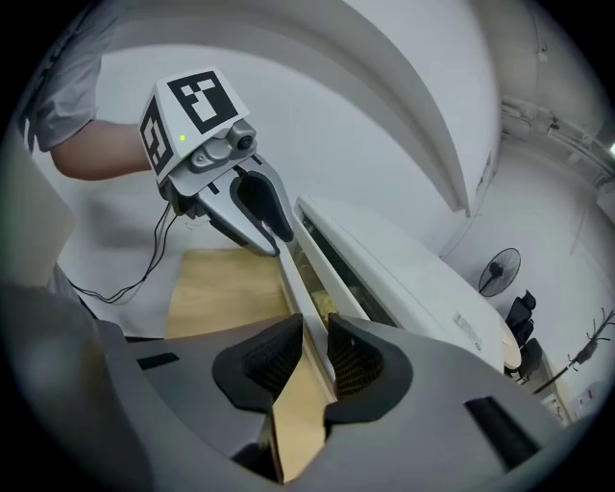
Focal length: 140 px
<question>what depth is the surface at <374, 148> at
Use a full sentence.</question>
<answer>From where the picture was taken, the surface at <374, 148> is about 49.3 centimeters away.</answer>
<question>How far is the surface at <193, 326> from me, looking through this camera? Use a full sentence.</question>
<answer>The depth of the surface at <193, 326> is 24.3 centimeters.</answer>
<question>Tell me: the surface at <311, 314> or the surface at <426, 282>, which is nearer the camera? Use a full sentence.</question>
<answer>Between the surface at <311, 314> and the surface at <426, 282>, the lens is nearest to the surface at <311, 314>.</answer>
<question>Give me the depth of the surface at <443, 233>. Use a full sentence.</question>
<answer>Seen from the camera, the surface at <443, 233> lies at a depth of 159.8 centimeters.</answer>
